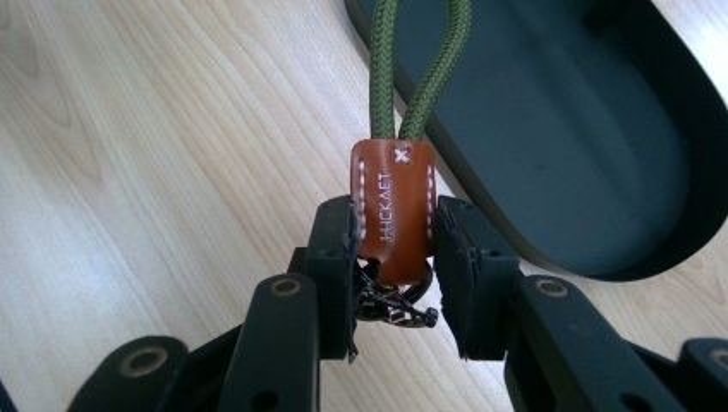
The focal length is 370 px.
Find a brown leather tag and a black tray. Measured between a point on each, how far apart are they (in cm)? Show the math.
Brown leather tag: pixel (392, 163), depth ≈ 9.9 cm
Black tray: pixel (577, 127), depth ≈ 24.4 cm
Offset across the image ≈ 13.9 cm
Depth offset = 24.4 - 9.9 = 14.5 cm
Total distance = sqrt(offset across the image^2 + depth offset^2) = sqrt(13.9^2 + 14.5^2) = 20.1 cm
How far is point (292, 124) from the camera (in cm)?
23.6
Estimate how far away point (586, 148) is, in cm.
24.3
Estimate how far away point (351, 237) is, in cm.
8.8
